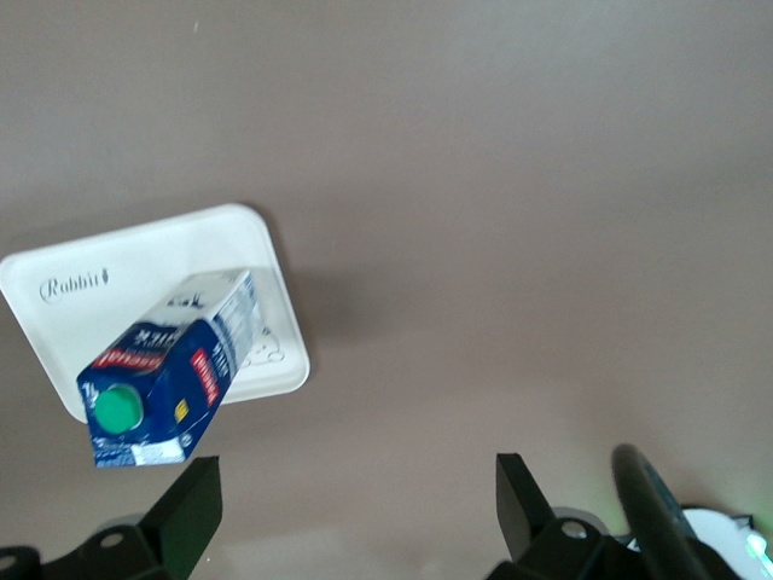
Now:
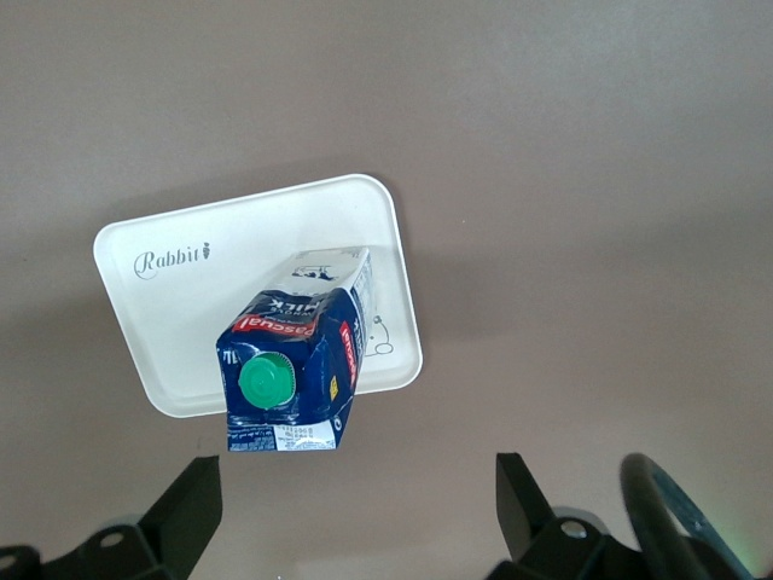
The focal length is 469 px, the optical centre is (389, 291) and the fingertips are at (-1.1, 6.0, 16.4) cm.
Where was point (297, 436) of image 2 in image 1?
[150, 453]
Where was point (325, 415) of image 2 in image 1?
[172, 434]
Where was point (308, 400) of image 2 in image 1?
[155, 423]
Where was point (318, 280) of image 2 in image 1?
[188, 309]
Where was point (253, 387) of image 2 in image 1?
[106, 416]
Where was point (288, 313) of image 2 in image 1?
[150, 344]
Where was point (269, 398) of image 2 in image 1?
[120, 424]
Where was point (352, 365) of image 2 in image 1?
[209, 386]
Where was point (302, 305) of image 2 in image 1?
[166, 335]
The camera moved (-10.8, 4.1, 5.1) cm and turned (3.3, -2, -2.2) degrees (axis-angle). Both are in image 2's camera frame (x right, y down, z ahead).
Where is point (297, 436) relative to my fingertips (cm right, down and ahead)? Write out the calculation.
Match in image 1: (150, 453)
Lens distortion: small
With the camera's turn undone = (150, 453) rotated by (-3.3, 2, 2.2) degrees = (159, 472)
Disparity in x = 159 − 297 = -138 px
Pixels from centre = 159 − 389 = -230 px
Depth = (focal length × move right − pixels from centre × move ahead) / disparity = (469 × (-10.8) − (-230) × 5.1) / (-138) = (-5065.2 − (-1173)) / (-138) = -3892.2 / (-138) = 28.2 cm
Right of the camera = (x − centre x) × depth / focal length = (297 − 389) × 28.2 / 469 = -5.5 cm
Down from the camera = (y − centre y) × depth / focal length = (436 − 291) × 28.2 / 469 = 8.7 cm
From the fingertips = (right, down, depth) − fingertips = (-5.5, 8.7, 28.2) − (-1.1, 6.0, 16.4) = (-4.4, 2.7, 11.8) cm
Would closing now pinch that exact spot? no
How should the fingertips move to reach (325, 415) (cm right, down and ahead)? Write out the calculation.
Match in image 1: (172, 434)
Lens distortion: small
With the camera's turn undone = (172, 434) rotated by (-3.3, 2, 2.2) degrees = (182, 453)
Disparity in x = 182 − 325 = -143 px
Pixels from centre = 182 − 389 = -207 px
Depth = (focal length × move right − pixels from centre × move ahead) / disparity = (469 × (-10.8) − (-207) × 5.1) / (-143) = (-5065.2 − (-1055.7)) / (-143) = -4009.5 / (-143) = 28.0 cm
Right of the camera = (x − centre x) × depth / focal length = (325 − 389) × 28.0 / 469 = -3.8 cm
Down from the camera = (y − centre y) × depth / focal length = (415 − 291) × 28.0 / 469 = 7.4 cm
From the fingertips = (right, down, depth) − fingertips = (-3.8, 7.4, 28.0) − (-1.1, 6.0, 16.4) = (-2.7, 1.4, 11.6) cm
Would closing now pinch that exact spot? no
